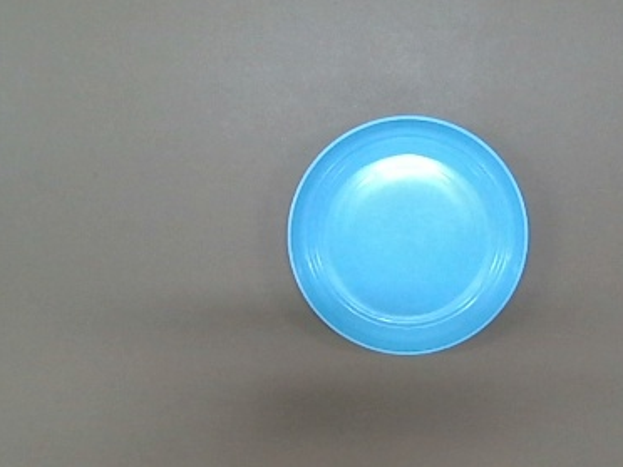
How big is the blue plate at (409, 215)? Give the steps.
Real size ≈ 19.7 cm
Edges: (407, 116), (407, 354)
Size in the image = 354 − 116 = 238 px
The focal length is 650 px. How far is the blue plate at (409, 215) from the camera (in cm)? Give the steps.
Distance = focal length × real size ÷ size in the image = 650 × 19.7 ÷ 238 = 53.8 cm
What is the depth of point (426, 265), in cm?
55.7
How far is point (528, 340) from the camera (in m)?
0.575
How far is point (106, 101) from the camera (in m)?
0.539
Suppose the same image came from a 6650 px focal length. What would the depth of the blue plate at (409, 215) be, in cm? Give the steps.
Distance = focal length × real size ÷ size in the image = 6650 × 19.7 ÷ 238 = 550.4 cm
